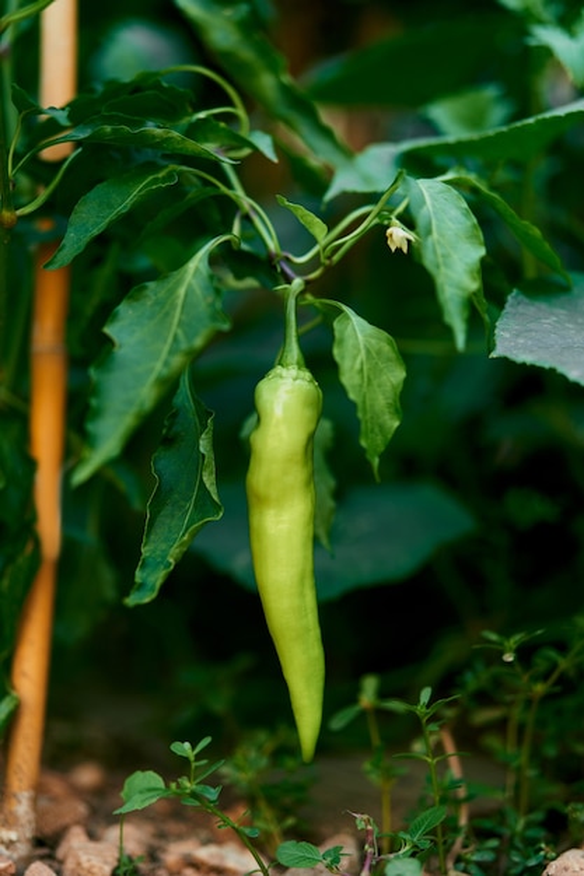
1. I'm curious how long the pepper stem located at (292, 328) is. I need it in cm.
3.2
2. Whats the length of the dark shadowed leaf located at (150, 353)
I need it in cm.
10.4
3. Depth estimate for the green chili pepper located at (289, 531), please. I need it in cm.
55.5
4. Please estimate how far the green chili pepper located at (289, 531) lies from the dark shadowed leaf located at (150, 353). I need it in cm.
8.2
